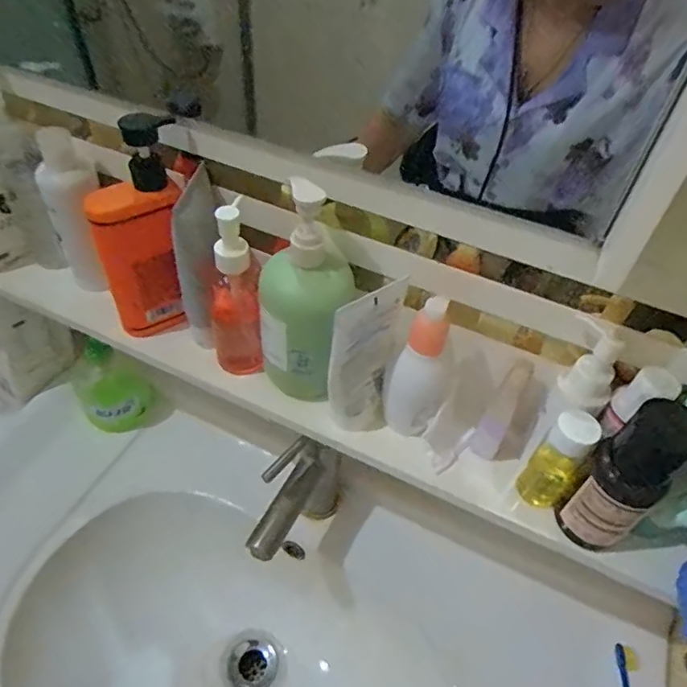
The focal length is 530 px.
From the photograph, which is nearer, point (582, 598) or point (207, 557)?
point (582, 598)

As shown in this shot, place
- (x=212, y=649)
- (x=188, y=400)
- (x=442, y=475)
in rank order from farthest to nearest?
(x=188, y=400), (x=212, y=649), (x=442, y=475)

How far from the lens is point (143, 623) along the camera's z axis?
635 millimetres

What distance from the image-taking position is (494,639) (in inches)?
23.31

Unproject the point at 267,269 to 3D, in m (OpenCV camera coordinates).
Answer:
(-0.062, -0.060, 0.432)

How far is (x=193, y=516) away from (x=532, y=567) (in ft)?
1.357

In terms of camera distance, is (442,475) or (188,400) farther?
(188,400)

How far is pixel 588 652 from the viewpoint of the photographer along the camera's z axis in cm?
55.2

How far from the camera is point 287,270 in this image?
0.432 meters

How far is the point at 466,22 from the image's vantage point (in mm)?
764

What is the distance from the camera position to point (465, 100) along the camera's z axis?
77.0cm

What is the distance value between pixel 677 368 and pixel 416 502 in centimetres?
35.6

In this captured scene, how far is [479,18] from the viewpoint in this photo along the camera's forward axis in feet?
2.449

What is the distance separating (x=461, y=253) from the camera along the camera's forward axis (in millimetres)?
404

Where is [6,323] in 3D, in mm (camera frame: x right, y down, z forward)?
(-413, -24, 653)

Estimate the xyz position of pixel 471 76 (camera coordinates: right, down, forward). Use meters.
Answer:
(0.177, -0.372, 0.741)

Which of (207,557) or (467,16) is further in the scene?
(467,16)

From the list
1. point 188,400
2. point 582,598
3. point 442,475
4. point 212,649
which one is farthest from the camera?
point 188,400

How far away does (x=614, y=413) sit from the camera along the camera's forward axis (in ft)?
1.293

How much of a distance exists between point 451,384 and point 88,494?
1.550ft

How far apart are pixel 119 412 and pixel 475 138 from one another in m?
0.627

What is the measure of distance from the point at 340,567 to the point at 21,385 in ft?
1.644

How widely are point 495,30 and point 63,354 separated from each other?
73.6 cm
